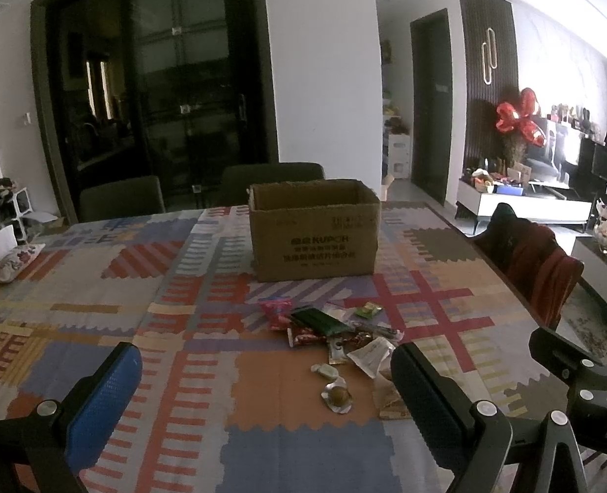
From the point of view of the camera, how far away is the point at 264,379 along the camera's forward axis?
0.37 meters

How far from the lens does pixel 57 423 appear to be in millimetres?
51

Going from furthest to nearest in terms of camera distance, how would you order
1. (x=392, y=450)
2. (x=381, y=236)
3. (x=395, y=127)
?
(x=395, y=127) > (x=381, y=236) > (x=392, y=450)

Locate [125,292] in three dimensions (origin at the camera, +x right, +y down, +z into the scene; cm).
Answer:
(-36.5, 9.4, 53.9)

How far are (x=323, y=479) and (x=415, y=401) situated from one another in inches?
9.87

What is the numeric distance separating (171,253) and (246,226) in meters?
0.22

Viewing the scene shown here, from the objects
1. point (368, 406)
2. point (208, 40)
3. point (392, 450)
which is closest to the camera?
point (392, 450)

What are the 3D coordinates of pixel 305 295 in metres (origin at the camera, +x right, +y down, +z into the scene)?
(0.004, 0.088, 0.537)

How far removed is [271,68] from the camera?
1391mm

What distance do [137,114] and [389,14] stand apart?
3.47 m

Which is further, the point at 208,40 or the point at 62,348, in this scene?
the point at 208,40

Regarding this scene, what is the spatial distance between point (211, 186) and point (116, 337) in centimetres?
147.4

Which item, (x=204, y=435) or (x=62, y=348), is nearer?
(x=204, y=435)

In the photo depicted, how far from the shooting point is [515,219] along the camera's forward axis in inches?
28.32

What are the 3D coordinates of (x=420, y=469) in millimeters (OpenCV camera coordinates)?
(139, 241, 248)

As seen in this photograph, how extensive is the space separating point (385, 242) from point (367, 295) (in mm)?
225

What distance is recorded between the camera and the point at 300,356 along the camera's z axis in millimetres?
410

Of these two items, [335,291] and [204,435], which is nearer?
[204,435]

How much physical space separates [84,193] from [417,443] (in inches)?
50.01

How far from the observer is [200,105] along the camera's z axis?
1537 mm

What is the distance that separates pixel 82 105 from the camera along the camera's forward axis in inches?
59.22

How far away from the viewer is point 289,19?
4.153ft

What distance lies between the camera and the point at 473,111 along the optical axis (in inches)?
87.94
